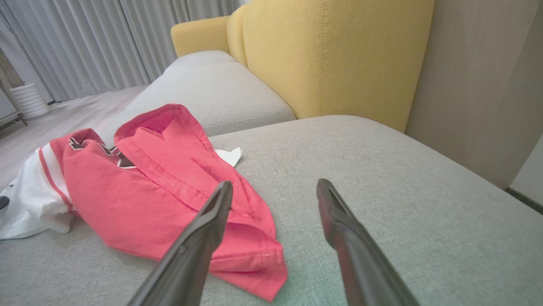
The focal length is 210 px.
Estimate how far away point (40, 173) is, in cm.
19.7
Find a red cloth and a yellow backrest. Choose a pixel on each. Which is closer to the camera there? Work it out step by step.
Red cloth: pixel (138, 202), depth ≈ 17.7 cm
Yellow backrest: pixel (332, 51), depth ≈ 45.2 cm
Depths: 17.7 < 45.2
Closer to the camera: red cloth
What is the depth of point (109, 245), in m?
0.16
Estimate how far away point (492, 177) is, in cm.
43.6
